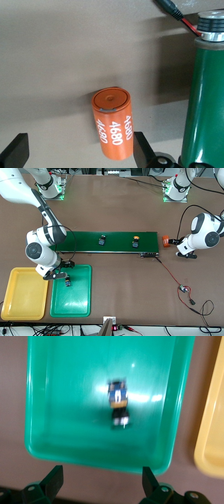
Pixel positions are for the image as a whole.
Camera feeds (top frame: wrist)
Teleop here, how wide is the orange cylinder at (114, 122) so I can set the jaws? (Unit: centimetres)
It's about 4.2 cm across.
At what distance from the camera does the orange cylinder at (114, 122) appear? (Unit: centimetres)
Depth: 19.3 cm.
What would the orange cylinder at (114, 122) measure tip to tip? (Unit: centimetres)
Somewhere around 9.0 cm.
